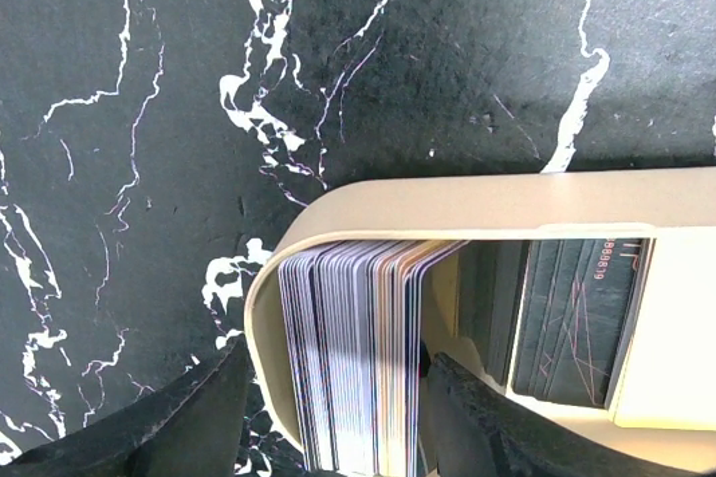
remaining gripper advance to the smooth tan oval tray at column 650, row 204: 15 millimetres.
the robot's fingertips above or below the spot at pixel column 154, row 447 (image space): Above.
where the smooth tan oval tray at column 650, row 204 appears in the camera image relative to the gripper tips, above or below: Above.
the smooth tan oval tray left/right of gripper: Right.
